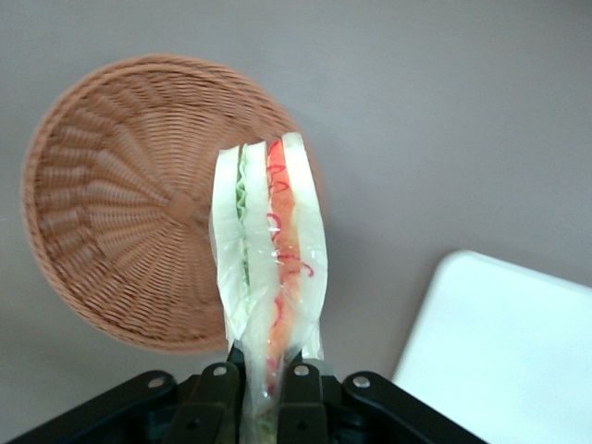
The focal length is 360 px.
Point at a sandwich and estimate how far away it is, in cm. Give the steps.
Position in the image: (269, 249)
Opposite edges: (220, 295), (326, 282)
Span in the image = √((326 - 220)² + (295 - 282)²) = 107 px
Physical span ≈ 4.5 cm
Depth = focal length × physical span / span in the image = 360 × 4.5 / 107 = 15.1 cm
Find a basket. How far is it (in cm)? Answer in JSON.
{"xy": [121, 208], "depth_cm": 38.8}
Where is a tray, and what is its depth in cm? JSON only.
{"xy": [504, 348], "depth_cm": 43.3}
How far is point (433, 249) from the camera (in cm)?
41.2
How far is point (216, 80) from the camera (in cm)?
32.0
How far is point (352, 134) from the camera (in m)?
0.387
